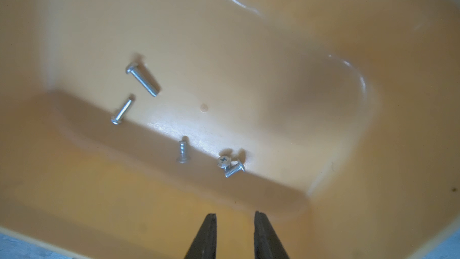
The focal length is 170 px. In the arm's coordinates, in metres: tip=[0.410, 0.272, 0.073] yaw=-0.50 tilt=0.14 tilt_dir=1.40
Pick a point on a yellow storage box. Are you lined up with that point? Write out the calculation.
Yellow storage box: pixel (77, 186)
Going straight down, the gripper lands at: (239, 166)
Offset right in the image ~ -0.116 m
Offset up in the image ~ -0.002 m
Image right, in the arm's axes = (cos(yaw), sin(yaw)) = (cos(-0.50), sin(-0.50)) = (0.878, -0.479)
Image up, in the arm's axes = (-sin(yaw), cos(yaw)) = (0.479, 0.878)
Move = offset right * image right + offset up * image up = -0.116 * (0.878, -0.479) + (-0.002) * (0.479, 0.878) = (-0.103, 0.054) m
Target = tip + move = (0.410, 0.272) + (-0.103, 0.054) = (0.307, 0.326) m
Length of the move = sqrt((-0.103)**2 + 0.054**2) = 0.116 m
Lined up (within 0.02 m)? 0.116 >= 0.02, so no
